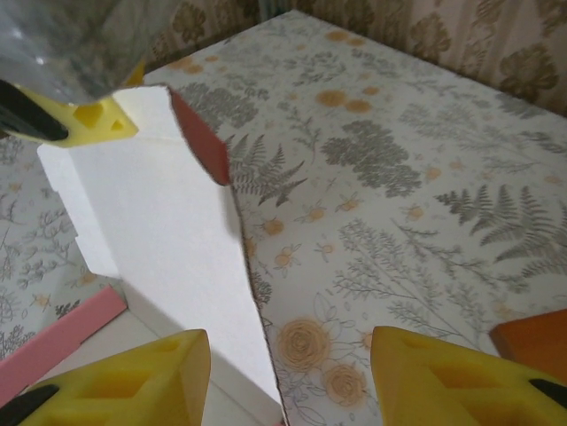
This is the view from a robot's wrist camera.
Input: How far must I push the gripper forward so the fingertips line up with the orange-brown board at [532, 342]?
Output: 4.0 in from the fingertips.
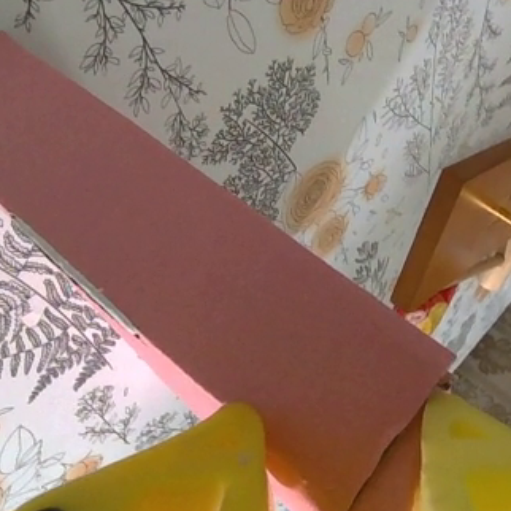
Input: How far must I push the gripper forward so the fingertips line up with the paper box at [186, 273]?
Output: 0.8 in from the fingertips.
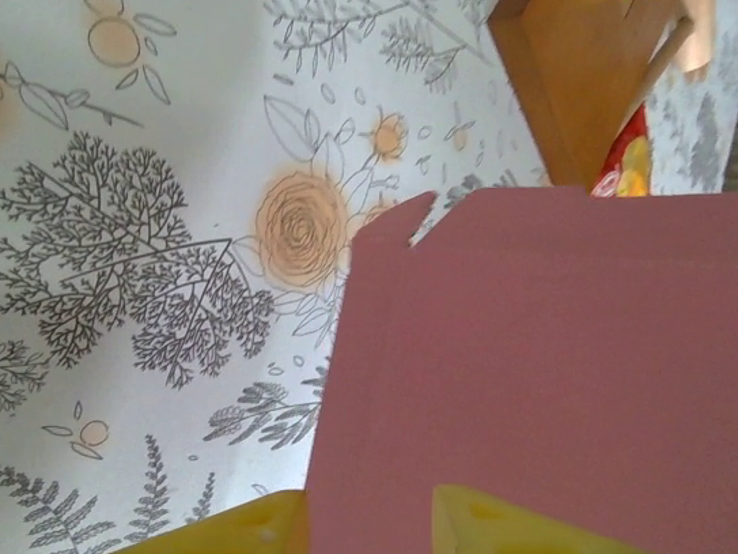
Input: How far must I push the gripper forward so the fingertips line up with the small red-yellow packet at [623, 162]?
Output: 11.0 in from the fingertips.
